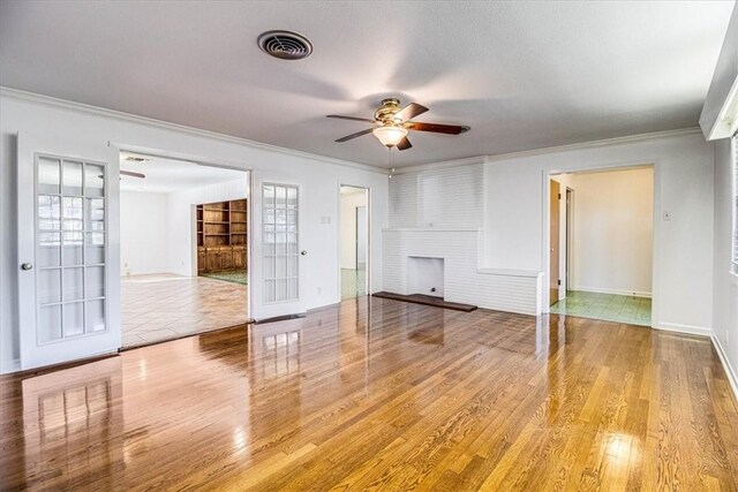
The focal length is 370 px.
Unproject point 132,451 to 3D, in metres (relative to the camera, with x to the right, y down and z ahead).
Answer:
(-1.36, 1.18, 2.11)

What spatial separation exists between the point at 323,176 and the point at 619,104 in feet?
13.6

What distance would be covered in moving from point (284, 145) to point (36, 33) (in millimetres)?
3106

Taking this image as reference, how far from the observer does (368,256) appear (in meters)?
7.25

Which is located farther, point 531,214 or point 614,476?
point 531,214

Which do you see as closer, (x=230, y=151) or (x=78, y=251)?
(x=78, y=251)

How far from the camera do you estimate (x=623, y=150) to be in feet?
16.0

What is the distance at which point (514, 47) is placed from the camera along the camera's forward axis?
2506 mm

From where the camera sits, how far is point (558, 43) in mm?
2449

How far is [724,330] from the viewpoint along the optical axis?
350 centimetres

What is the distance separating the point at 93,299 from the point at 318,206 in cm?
332

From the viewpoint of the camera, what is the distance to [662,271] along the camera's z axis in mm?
4629

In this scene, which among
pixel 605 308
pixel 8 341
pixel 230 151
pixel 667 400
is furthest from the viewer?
pixel 605 308

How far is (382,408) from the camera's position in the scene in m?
2.62

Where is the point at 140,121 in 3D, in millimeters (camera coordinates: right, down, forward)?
(-2508, -1365, 4020)

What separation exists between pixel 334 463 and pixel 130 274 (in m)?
10.8

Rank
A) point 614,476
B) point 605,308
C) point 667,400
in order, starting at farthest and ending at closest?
point 605,308 > point 667,400 > point 614,476

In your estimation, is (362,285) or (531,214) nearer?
(531,214)

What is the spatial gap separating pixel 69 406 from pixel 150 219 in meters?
9.71

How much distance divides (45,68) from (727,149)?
235 inches

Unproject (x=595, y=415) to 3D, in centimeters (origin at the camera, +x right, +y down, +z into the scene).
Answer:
(155, 116, 251)

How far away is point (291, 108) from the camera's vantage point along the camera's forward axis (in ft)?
12.1

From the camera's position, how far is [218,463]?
200 centimetres
